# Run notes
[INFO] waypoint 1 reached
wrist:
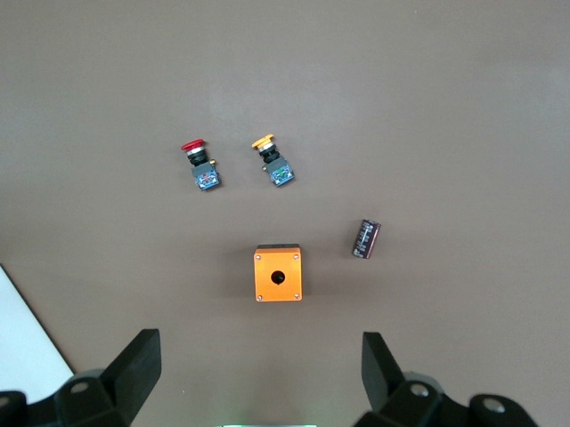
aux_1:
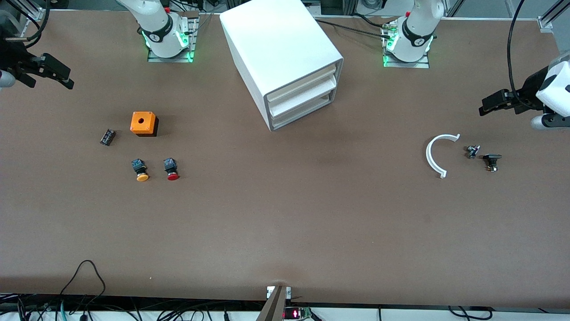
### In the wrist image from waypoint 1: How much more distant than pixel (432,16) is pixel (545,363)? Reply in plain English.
With pixel (432,16) set to zero depth, pixel (545,363) sits at 8.4 cm.

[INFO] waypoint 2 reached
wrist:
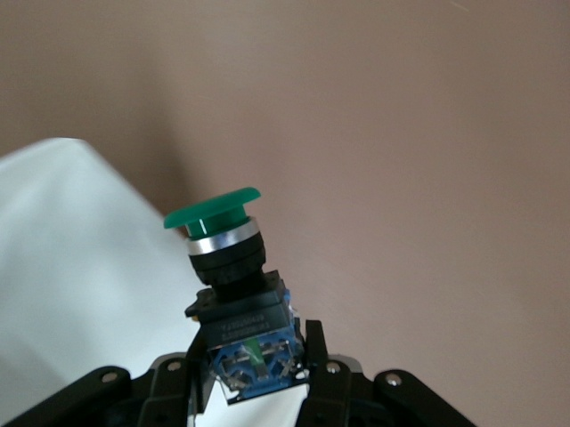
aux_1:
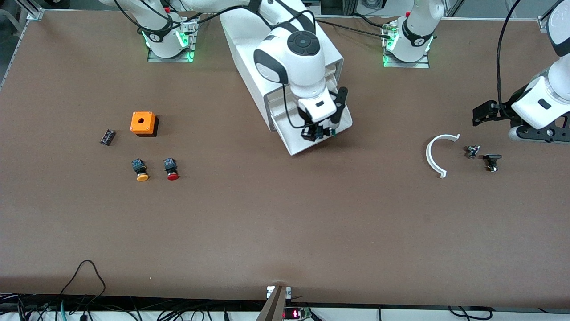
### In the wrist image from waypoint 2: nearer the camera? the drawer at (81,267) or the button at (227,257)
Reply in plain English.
In the depth comparison of the drawer at (81,267) and the button at (227,257), the closer one is the button.

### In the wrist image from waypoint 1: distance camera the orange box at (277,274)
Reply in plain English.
The distance between the lens and the orange box at (277,274) is 54.2 cm.

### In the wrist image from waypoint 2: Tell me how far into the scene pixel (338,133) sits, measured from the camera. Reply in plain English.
Judging by eye, pixel (338,133) is 37.0 cm from the camera.

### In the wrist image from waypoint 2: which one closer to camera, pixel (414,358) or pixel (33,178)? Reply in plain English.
Looking at pixel (414,358) and pixel (33,178), the camera sits closer to pixel (33,178).

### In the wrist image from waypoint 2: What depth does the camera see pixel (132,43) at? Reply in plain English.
Pixel (132,43) has a depth from the camera of 34.7 cm.

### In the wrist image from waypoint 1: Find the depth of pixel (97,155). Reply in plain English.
The camera is separated from pixel (97,155) by 57.1 cm.

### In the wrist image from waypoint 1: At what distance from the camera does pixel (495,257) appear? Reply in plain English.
Relative to the camera, pixel (495,257) sits at a depth of 59.5 cm.

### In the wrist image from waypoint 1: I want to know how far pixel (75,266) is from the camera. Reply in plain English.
Along the camera's viewing axis, pixel (75,266) is 59.9 cm out.

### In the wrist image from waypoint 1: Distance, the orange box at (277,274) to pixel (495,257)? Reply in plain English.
A straight line from the orange box at (277,274) to pixel (495,257) would be 38.2 cm long.

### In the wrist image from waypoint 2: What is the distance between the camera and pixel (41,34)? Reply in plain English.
The image puts pixel (41,34) at a depth of 33.7 cm.

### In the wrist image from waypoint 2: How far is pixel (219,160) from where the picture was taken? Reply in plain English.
The distance from the camera to pixel (219,160) is 35.4 cm.

